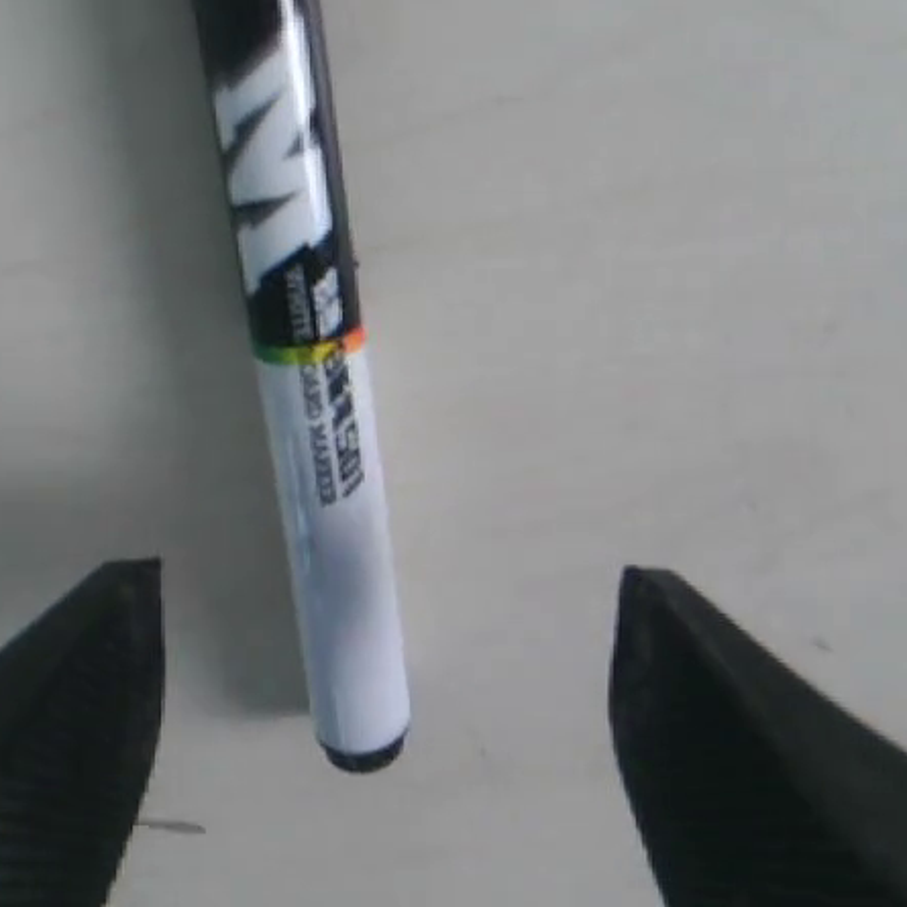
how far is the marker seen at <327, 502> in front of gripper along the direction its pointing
1.8 centimetres
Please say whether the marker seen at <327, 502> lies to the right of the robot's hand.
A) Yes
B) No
B
